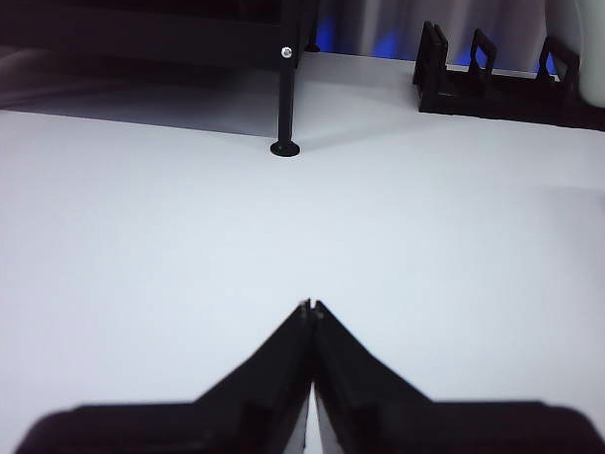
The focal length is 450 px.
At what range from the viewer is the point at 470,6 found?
685 mm

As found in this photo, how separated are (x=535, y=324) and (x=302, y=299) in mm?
142

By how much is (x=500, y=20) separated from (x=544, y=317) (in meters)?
0.58

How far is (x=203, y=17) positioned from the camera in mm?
351

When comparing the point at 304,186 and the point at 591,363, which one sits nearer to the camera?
the point at 591,363

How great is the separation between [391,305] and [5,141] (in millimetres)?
378

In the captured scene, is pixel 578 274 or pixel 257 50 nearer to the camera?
pixel 578 274

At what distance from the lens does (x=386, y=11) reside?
704 mm

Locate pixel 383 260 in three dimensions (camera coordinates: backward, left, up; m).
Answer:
(-0.311, -0.057, -0.023)

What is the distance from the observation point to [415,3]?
2.273 ft

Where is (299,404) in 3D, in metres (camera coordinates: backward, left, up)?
(-0.103, 0.001, -0.041)

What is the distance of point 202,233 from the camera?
0.32 meters

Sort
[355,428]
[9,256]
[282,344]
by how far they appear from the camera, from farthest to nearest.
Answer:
[9,256], [282,344], [355,428]

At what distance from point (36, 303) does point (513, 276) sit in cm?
30.0

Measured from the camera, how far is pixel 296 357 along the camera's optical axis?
0.10 meters

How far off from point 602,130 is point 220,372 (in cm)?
52.9

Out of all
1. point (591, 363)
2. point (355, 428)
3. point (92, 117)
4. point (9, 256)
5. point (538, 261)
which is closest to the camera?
point (355, 428)

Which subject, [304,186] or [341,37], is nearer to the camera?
[304,186]

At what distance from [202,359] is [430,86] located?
42.4 cm

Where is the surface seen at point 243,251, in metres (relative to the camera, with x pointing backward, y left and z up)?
(-0.310, 0.041, -0.017)

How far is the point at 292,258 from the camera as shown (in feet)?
1.01

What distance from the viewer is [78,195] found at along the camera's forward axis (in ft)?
1.16

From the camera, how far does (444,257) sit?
0.32 m
